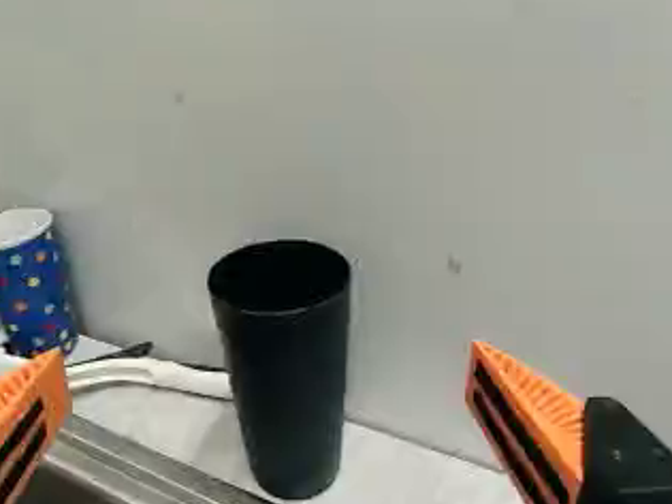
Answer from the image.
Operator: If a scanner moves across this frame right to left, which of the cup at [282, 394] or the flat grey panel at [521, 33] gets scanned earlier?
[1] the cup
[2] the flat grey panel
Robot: 2
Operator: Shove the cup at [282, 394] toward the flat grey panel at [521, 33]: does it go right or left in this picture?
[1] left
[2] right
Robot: 2
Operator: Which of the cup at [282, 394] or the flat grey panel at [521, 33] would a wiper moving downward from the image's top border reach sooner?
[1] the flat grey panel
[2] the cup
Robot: 1
